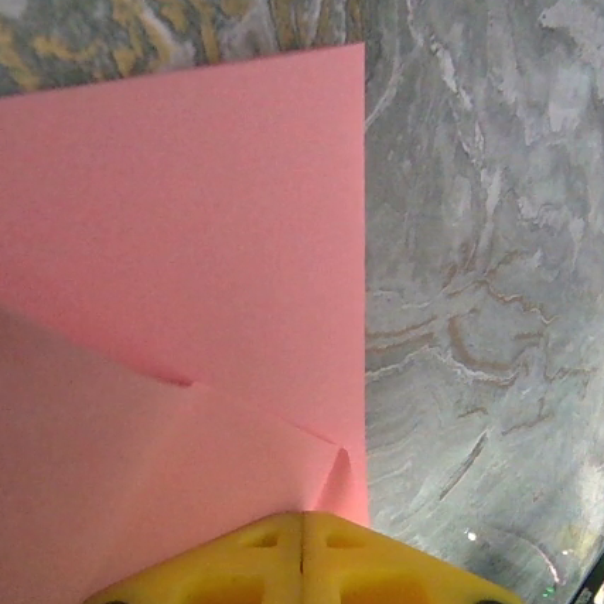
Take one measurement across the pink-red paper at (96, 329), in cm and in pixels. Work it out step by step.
Actual size ≈ 5.4 cm
Edges: (95, 87), (98, 587)
Size in the image = √((98 - 95)² + (587 - 87)²) = 500 px
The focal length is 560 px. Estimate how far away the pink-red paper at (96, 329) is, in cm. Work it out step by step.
Distance = focal length · actual size / size in the image = 560 · 5.4 / 500 = 6.0 cm
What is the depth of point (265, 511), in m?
0.082
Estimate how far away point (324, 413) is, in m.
0.089
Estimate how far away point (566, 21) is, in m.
0.114
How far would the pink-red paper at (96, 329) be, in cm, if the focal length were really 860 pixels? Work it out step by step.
Distance = focal length · actual size / size in the image = 860 · 5.4 / 500 = 9.3 cm
